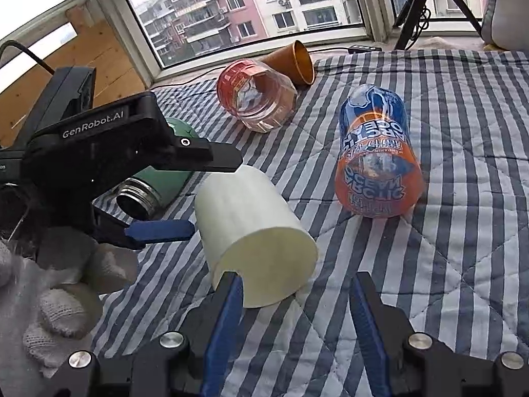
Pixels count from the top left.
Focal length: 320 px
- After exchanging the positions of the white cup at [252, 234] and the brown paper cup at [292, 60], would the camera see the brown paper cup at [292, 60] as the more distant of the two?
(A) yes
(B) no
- (B)
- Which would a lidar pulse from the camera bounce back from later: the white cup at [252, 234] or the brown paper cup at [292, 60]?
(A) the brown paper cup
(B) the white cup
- (A)
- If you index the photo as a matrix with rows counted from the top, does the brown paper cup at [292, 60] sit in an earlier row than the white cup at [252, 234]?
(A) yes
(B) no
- (A)
